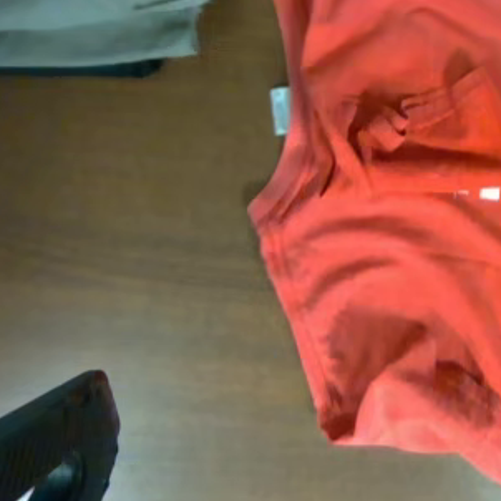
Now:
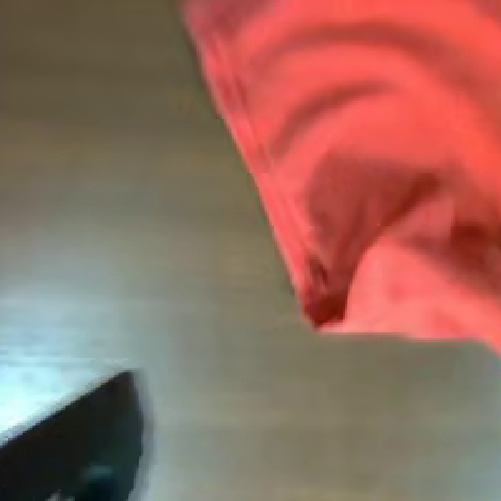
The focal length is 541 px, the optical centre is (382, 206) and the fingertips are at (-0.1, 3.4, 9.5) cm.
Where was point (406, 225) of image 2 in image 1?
[401, 363]
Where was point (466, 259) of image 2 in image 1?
[446, 389]
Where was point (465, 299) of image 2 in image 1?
[445, 420]
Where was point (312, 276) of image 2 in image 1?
[330, 400]
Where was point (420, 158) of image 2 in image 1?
[412, 312]
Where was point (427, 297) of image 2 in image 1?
[416, 419]
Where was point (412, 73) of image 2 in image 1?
[405, 252]
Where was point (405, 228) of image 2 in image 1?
[400, 365]
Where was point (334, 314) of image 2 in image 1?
[346, 430]
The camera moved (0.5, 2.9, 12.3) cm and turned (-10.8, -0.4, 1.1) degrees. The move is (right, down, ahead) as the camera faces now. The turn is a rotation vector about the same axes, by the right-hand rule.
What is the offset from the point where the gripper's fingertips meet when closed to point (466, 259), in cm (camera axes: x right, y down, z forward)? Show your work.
Match in image 1: (446, 389)
Lens distortion: small
Without the rotation = (446, 389) rotated by (10.8, 0.4, -1.1) degrees = (449, 280)
Parallax in y = 280 - 259 = 21 px
Pixels from centre = 280 - 206 = 74 px
Depth = (focal length · move down - pixels from centre · move ahead) / parallax = (541 · 2.9 - 74 · 12.3) / 21 = (1568.9 - 910.2) / 21 = 658.7 / 21 = 31.4 cm
Right of the camera = (x - centre x) · depth / focal length = (466 - 382) · 31.4 / 541 = 4.9 cm
Down from the camera = (y - centre y) · depth / focal length = (259 - 206) · 31.4 / 541 = 3.1 cm
From the fingertips = (right, down, depth) - fingertips = (4.9, 3.1, 31.4) - (-0.1, 3.4, 9.5) = (5.0, -0.3, 21.9) cm
Between the fingers? no
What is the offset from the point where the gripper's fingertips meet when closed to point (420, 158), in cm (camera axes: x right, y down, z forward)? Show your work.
Match in image 1: (412, 312)
Lens distortion: small
Without the rotation = (412, 312) rotated by (10.8, 0.4, -1.1) degrees = (416, 208)
Parallax in y = 208 - 158 = 50 px
Pixels from centre = 208 - 206 = 2 px
Depth = (focal length · move down - pixels from centre · move ahead) / parallax = (541 · 2.9 - 2 · 12.3) / 50 = (1568.9 - 24.6) / 50 = 1544.3 / 50 = 30.9 cm
Right of the camera = (x - centre x) · depth / focal length = (420 - 382) · 30.9 / 541 = 2.2 cm
Down from the camera = (y - centre y) · depth / focal length = (158 - 206) · 30.9 / 541 = -2.7 cm
From the fingertips = (right, down, depth) - fingertips = (2.2, -2.7, 30.9) - (-0.1, 3.4, 9.5) = (2.3, -6.1, 21.4) cm
Between the fingers? no
